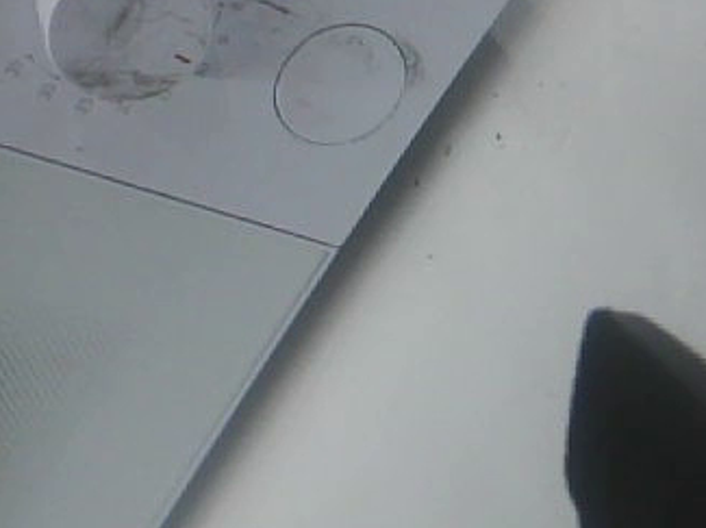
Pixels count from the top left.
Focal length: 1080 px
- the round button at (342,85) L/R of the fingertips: Right
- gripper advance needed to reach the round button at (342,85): 16.0 cm
